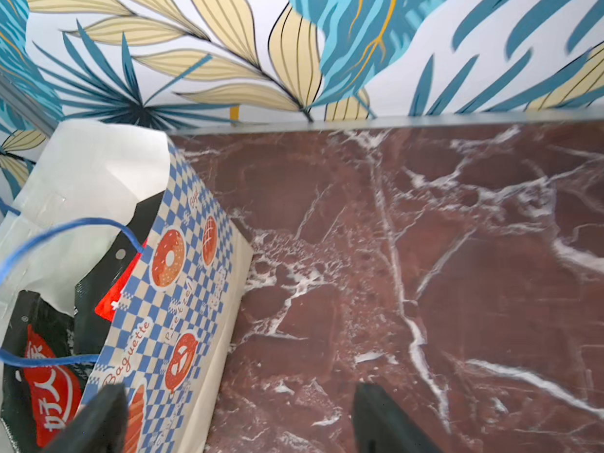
the depth at the surface at x=201, y=370?
36.2 cm

Please report the distance between the lens and the surface at x=249, y=179.
58.4 cm

In this image, is the surface at x=384, y=281 over 90 cm away from the camera? Write 1 for yes and 0 for no.
0

Is the surface at x=558, y=419 nearer the camera than the surface at x=318, y=63, or is it the reverse?
the surface at x=558, y=419

I want to know how far the surface at x=506, y=249 is from the camera.
47.4 cm

Tell me the distance from the camera to the surface at x=555, y=320.
43.5 cm

How far do you reckon the surface at x=318, y=63 is from the surface at x=201, y=370?
45.0 cm

